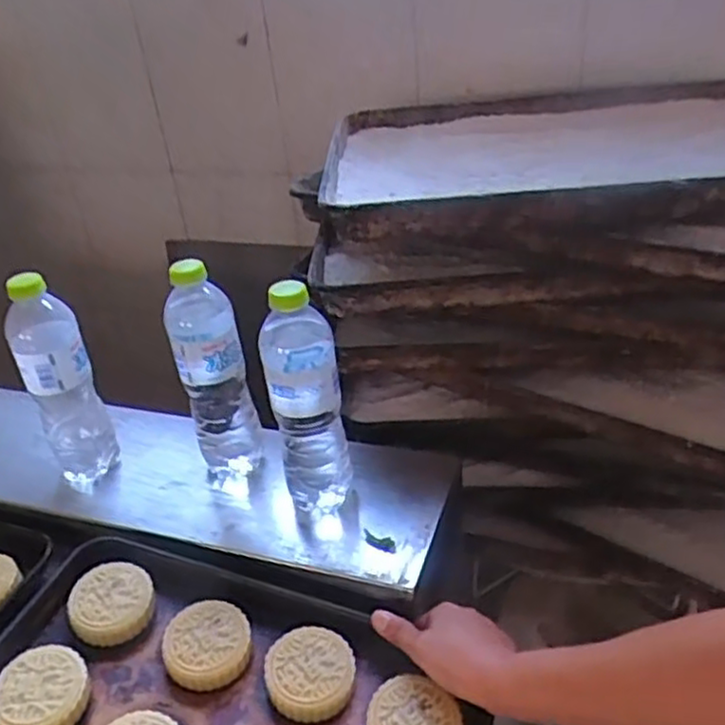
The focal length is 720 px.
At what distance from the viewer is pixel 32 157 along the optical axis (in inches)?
58.15

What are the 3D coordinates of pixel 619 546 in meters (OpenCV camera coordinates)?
(0.308, 0.221, 0.859)

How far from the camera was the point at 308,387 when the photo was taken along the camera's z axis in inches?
24.11

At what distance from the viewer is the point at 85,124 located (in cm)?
137.5

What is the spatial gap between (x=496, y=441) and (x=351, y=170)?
369 millimetres

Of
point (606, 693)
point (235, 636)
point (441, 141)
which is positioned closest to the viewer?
point (606, 693)

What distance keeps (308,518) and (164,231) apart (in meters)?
0.934

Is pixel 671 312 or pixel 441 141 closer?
pixel 671 312

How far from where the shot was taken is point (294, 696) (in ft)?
1.840

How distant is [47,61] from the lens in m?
1.331

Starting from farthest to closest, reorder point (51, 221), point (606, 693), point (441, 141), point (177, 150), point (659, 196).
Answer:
1. point (51, 221)
2. point (177, 150)
3. point (441, 141)
4. point (659, 196)
5. point (606, 693)

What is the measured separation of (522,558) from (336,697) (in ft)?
1.332

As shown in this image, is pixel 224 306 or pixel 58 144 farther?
pixel 58 144

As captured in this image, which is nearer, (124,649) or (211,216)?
(124,649)

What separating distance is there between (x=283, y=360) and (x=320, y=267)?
22.6 centimetres

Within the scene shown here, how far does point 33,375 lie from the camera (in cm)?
68.0

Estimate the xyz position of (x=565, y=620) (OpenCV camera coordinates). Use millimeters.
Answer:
(295, 375, 1041)

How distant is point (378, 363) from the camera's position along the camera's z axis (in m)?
0.823

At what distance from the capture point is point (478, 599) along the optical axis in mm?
1041

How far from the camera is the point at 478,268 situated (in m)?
0.808

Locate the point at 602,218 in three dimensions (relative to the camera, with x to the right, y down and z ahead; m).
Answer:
(0.232, -0.139, 0.693)

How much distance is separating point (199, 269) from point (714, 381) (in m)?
0.586

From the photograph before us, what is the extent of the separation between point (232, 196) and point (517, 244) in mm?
754
